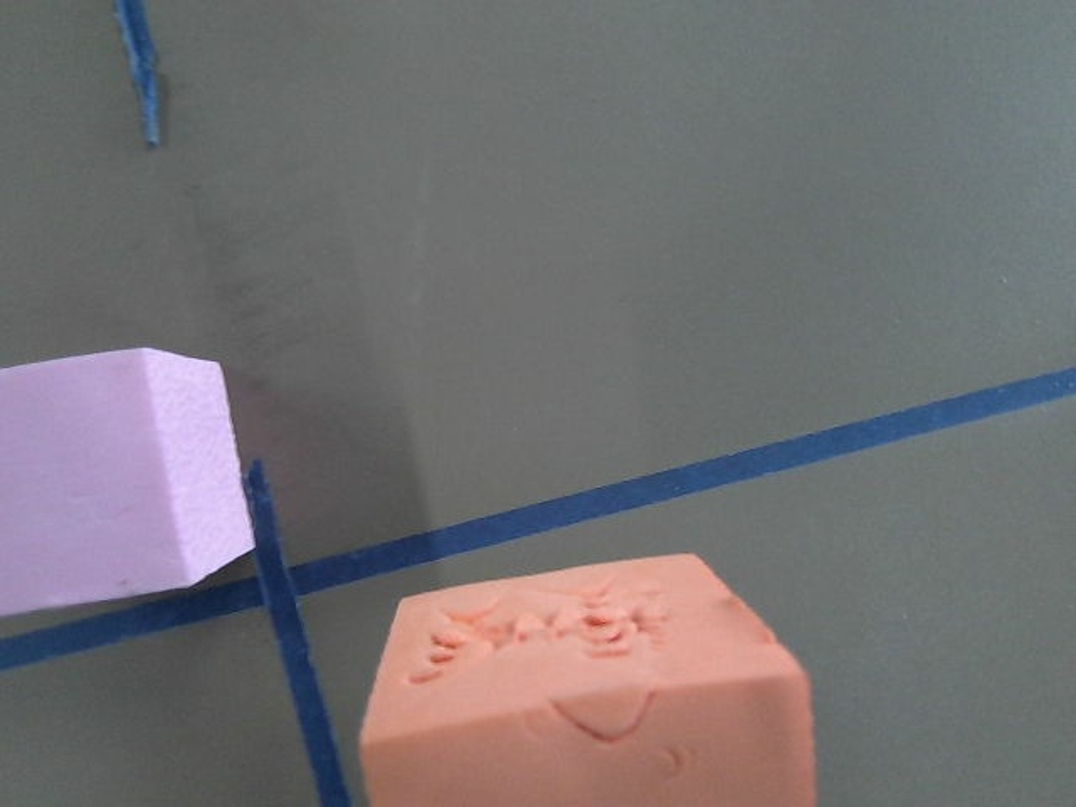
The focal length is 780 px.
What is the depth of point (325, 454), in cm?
25.9
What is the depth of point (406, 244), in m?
0.262
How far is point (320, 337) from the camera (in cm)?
25.9
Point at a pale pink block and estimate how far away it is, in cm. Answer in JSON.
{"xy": [121, 483], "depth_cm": 19.7}
